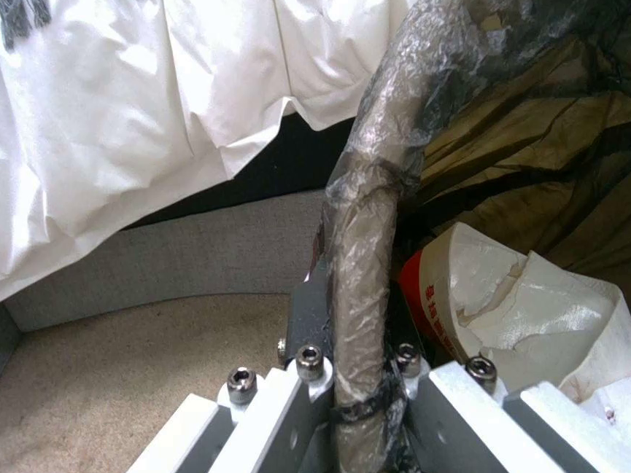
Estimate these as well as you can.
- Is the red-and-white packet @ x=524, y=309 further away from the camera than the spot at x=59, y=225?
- nope
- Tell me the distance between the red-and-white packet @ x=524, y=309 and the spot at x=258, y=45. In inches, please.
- Estimated: 13.5 in.
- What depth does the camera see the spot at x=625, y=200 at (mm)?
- Approximately 209 mm.
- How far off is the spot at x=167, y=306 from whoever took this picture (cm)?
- 72.0 cm.
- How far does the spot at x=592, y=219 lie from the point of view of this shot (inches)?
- Its depth is about 8.7 in.
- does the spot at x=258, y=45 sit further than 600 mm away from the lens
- nope
